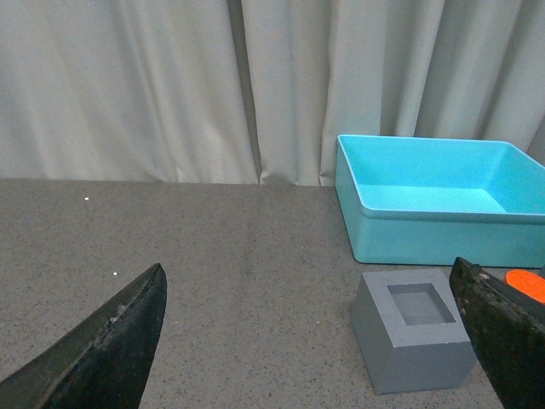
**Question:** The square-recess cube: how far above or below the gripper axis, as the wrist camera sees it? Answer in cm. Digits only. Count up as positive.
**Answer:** -17.9

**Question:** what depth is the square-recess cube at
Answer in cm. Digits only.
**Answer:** 29.3

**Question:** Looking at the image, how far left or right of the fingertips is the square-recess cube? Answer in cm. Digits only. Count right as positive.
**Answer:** 11.3

